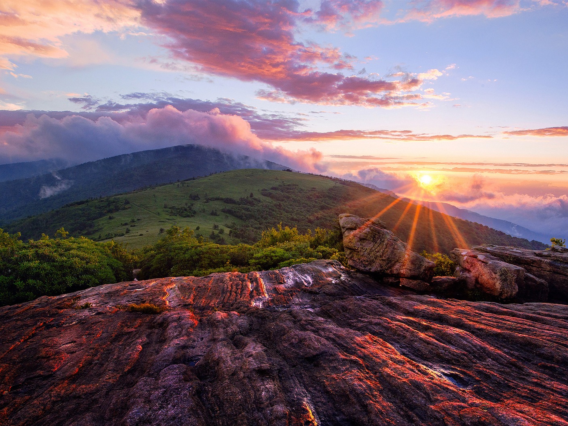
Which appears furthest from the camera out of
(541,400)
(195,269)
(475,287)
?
(195,269)

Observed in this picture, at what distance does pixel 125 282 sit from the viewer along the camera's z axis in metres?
22.2

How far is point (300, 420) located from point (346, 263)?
2025 centimetres

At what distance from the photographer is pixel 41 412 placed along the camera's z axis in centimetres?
942

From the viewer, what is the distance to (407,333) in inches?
542

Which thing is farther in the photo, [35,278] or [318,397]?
[35,278]

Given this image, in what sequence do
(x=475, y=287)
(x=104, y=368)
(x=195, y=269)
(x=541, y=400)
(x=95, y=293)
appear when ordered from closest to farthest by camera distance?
(x=541, y=400), (x=104, y=368), (x=95, y=293), (x=475, y=287), (x=195, y=269)

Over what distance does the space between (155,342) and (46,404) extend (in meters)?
4.52

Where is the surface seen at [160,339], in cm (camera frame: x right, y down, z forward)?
(-641, 666, 1400)

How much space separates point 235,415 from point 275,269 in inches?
713

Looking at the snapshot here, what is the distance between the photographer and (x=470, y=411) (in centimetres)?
871

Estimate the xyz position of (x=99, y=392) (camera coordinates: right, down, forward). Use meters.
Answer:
(-7.04, 6.91, 10.31)

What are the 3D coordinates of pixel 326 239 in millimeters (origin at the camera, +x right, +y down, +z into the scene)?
(6082, 3886, 37983)

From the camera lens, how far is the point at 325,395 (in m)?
10.1

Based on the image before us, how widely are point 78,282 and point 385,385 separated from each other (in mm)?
24108

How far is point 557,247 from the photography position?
87.6 feet

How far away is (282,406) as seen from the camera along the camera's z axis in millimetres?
9364

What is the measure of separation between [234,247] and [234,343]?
22063mm

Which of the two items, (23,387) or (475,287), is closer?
(23,387)

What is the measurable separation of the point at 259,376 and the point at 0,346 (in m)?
12.2

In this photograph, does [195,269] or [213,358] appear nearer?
[213,358]

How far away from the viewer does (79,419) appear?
29.4 ft

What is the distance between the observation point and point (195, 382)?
34.9 ft
